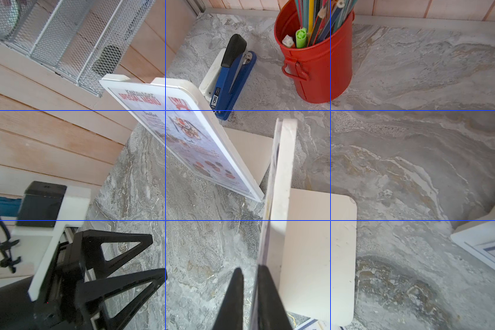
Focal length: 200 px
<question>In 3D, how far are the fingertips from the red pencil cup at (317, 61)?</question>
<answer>~25.0 centimeters.</answer>
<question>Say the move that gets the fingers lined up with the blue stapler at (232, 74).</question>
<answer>Left 4.3 centimeters, up 6.4 centimeters.</answer>
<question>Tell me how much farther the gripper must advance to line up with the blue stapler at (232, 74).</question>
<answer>~36.8 centimeters.</answer>
